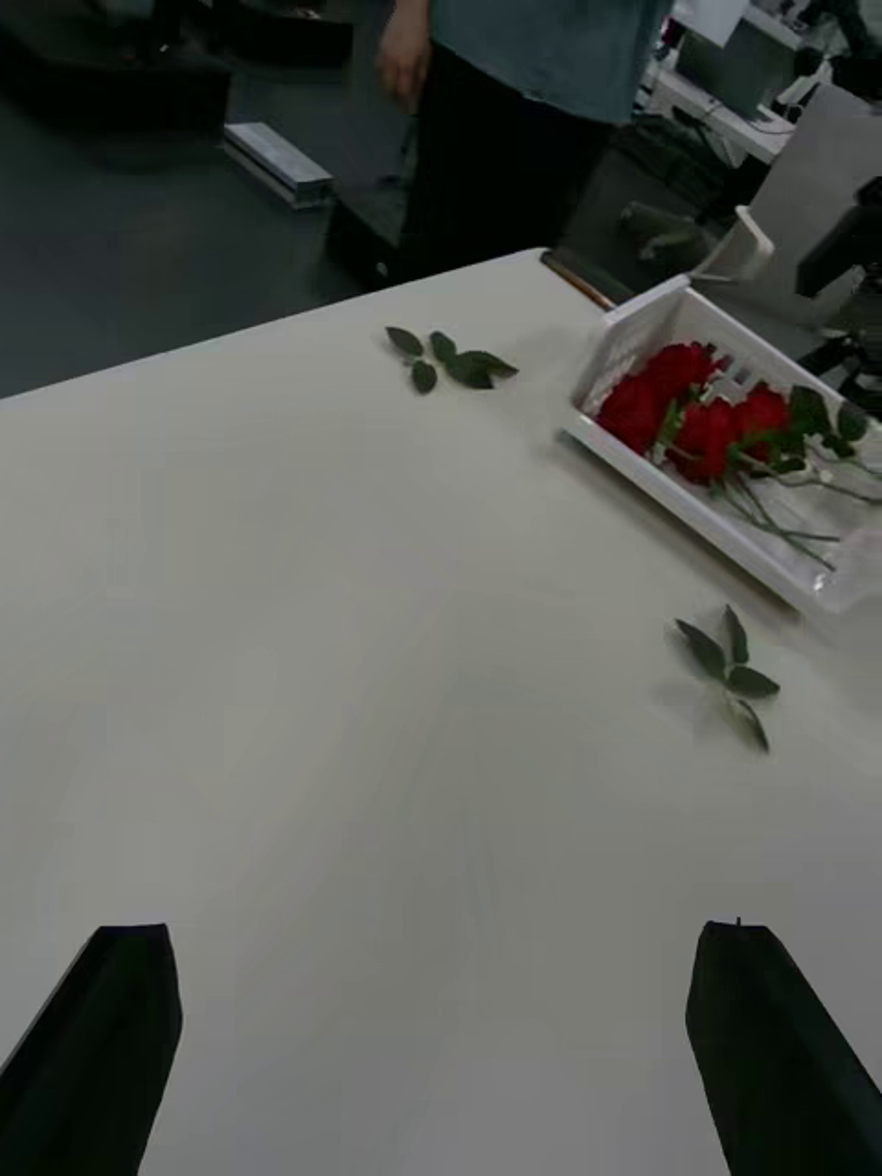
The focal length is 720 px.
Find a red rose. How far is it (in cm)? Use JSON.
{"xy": [706, 434], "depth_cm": 72.3}
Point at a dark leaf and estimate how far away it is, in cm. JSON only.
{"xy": [706, 651], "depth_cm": 61.2}
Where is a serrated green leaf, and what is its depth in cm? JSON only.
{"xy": [735, 634], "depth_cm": 64.8}
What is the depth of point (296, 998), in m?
0.348
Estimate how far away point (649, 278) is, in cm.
338.5
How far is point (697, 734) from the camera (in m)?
0.561
